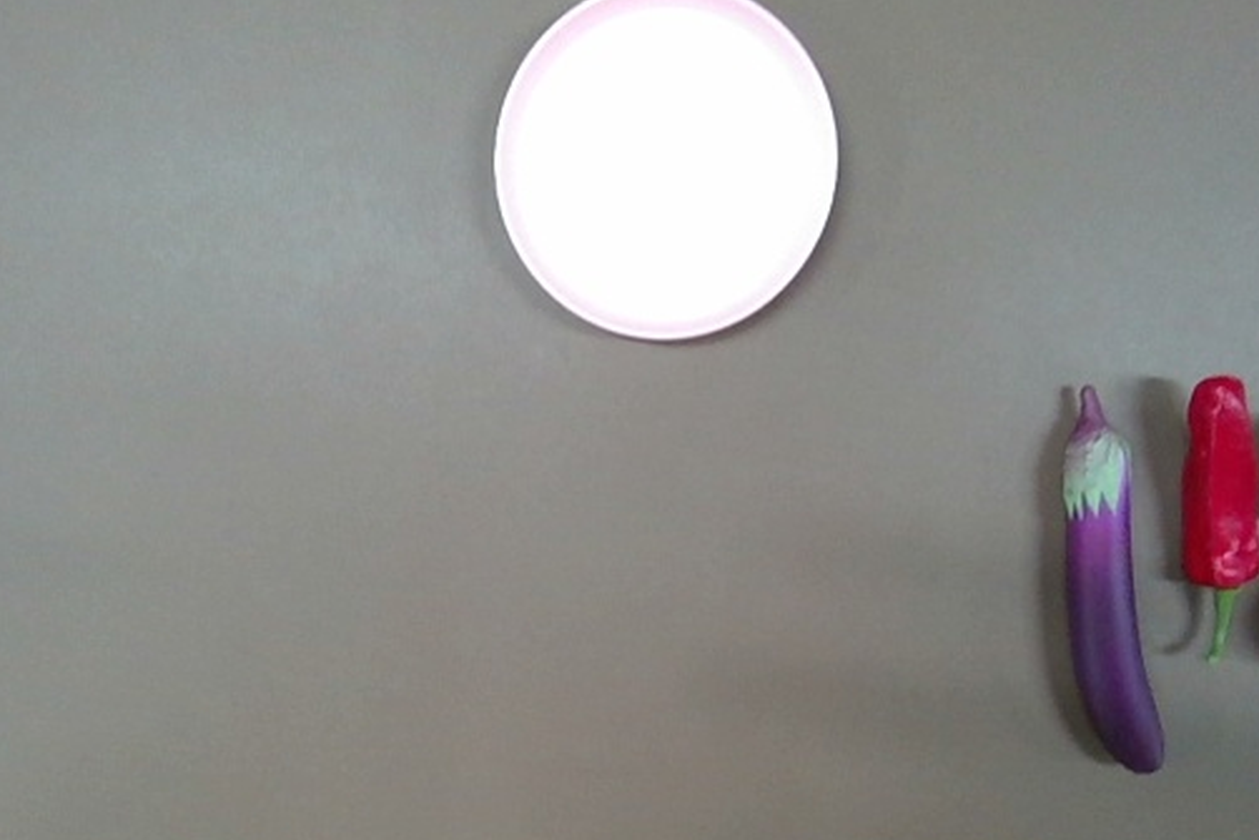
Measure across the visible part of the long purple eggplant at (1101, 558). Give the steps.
True size: about 24.2 cm
Opposite edges: (1082, 390), (1125, 766)
Apparent size = sqrt((1125 - 1082)^2 + (766 - 390)^2) = 378 px
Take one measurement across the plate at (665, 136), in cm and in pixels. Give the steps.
True size: about 19.8 cm
Opposite edges: (495, 159), (836, 159)
Apparent size = 836 - 495 = 341 px
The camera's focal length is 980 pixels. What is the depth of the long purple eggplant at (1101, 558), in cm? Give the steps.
Depth = focal length * true size / apparent size = 980 * 24.2 / 378 = 62.7 cm
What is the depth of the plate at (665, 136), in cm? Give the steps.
Depth = focal length * true size / apparent size = 980 * 19.8 / 341 = 56.9 cm
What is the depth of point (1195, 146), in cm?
57.2
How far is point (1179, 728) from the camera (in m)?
0.64
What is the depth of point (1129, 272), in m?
0.59
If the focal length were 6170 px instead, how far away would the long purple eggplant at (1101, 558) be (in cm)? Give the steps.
Depth = focal length * true size / apparent size = 6170 * 24.2 / 378 = 395.0 cm
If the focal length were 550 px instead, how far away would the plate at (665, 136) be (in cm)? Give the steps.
Depth = focal length * true size / apparent size = 550 * 19.8 / 341 = 31.9 cm
